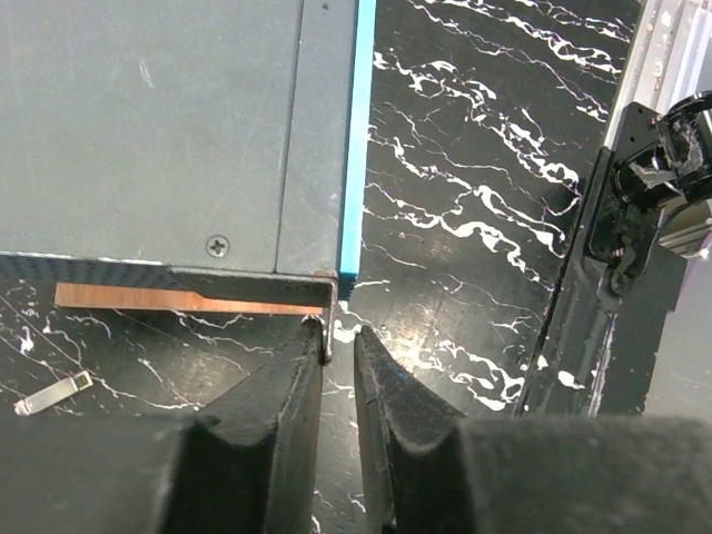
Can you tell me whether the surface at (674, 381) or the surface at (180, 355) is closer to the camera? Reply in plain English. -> That's the surface at (180, 355).
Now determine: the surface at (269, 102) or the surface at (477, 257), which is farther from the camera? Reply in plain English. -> Probably the surface at (477, 257).
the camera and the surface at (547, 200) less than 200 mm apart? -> no
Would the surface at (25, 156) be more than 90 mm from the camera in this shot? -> yes
